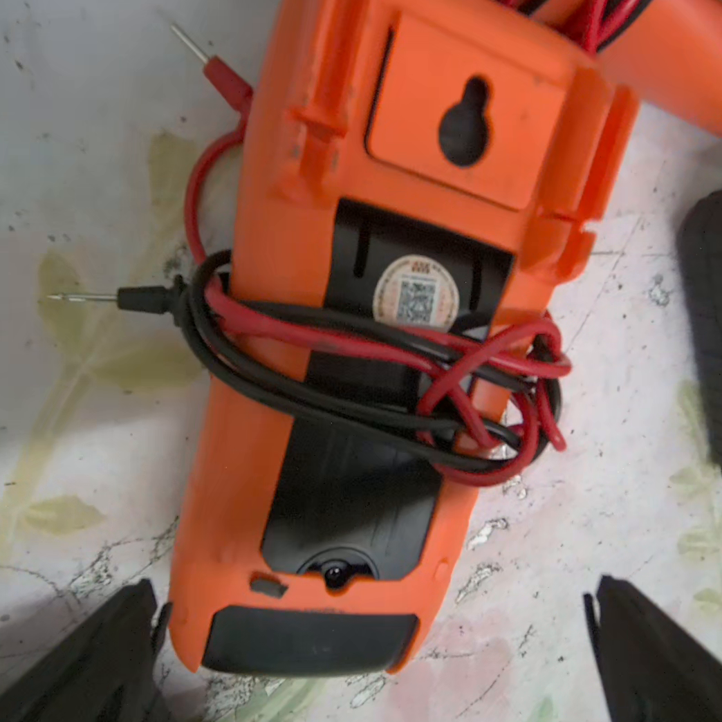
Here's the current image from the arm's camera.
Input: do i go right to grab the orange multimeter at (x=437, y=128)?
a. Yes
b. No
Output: a
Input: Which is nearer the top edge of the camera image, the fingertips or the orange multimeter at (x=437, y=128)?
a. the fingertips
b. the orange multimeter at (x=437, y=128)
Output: b
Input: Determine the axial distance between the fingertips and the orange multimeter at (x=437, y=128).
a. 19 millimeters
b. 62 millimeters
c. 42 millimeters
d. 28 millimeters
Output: c
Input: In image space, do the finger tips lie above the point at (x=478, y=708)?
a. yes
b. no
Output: a
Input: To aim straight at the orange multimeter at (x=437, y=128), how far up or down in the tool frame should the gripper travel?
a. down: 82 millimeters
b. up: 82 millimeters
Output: b
